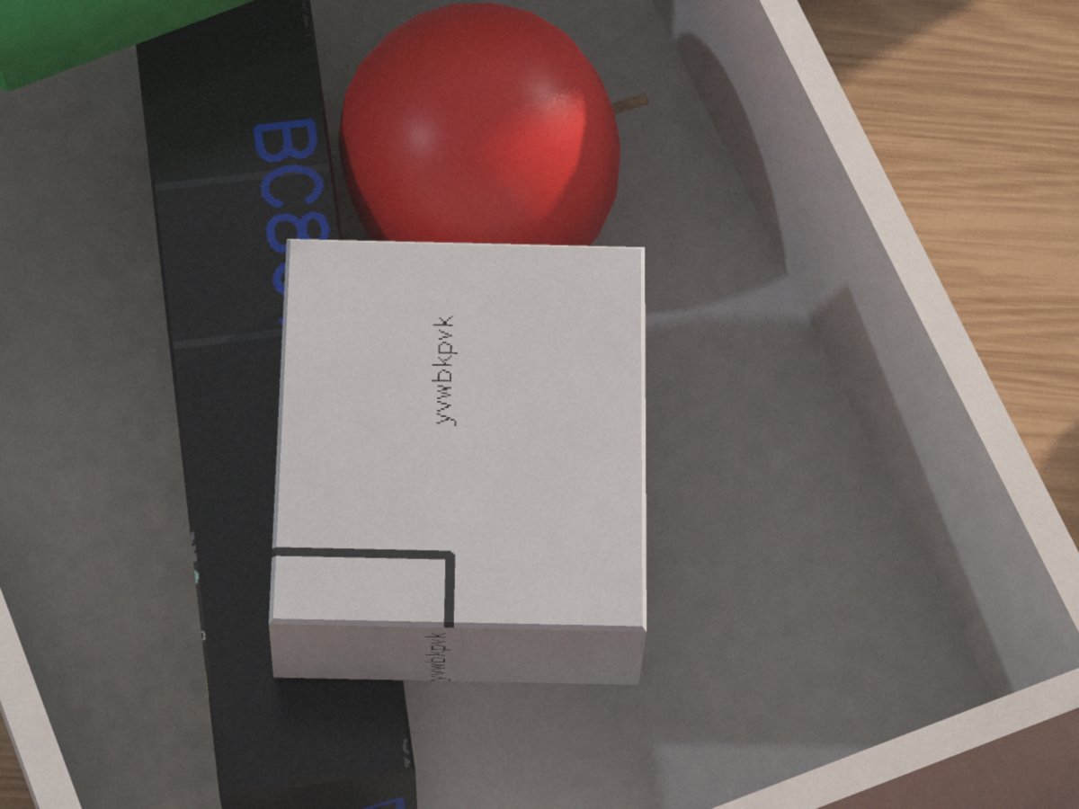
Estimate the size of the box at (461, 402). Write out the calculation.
Real size: about 8.7 cm
Opposite edges: (456, 681), (465, 244)
Size in the image = sqrt((465 - 456)^2 + (681 - 244)^2) = 437 px
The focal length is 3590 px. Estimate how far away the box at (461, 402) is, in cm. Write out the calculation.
Distance from the camera = focal length * real size / size in the image = 3590 * 8.7 / 437 = 71.5 cm
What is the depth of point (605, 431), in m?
0.696
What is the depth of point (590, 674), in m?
0.697
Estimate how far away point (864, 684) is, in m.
0.750
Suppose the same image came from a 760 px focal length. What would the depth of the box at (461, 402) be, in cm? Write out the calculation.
Distance from the camera = focal length * real size / size in the image = 760 * 8.7 / 437 = 15.1 cm
